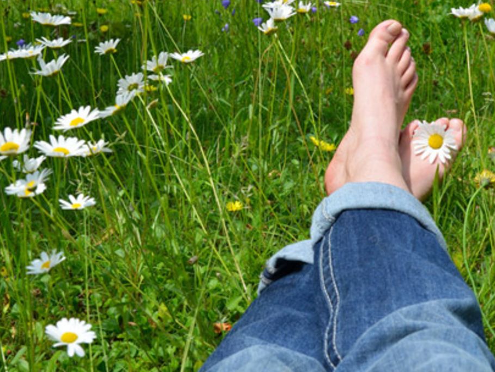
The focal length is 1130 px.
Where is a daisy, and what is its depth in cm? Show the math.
Position in the image: (61, 146)
Opposite edges: (34, 146), (84, 148)
Apparent size = sqrt((84 - 34)**2 + (148 - 146)**2) = 50 px
True size ~ 4.8 cm
Distance from the camera = focal length * true size / apparent size = 1130 * 4.8 / 50 = 108.5 cm
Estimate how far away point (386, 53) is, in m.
1.606
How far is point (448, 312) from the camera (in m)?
0.950
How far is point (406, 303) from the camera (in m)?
0.970
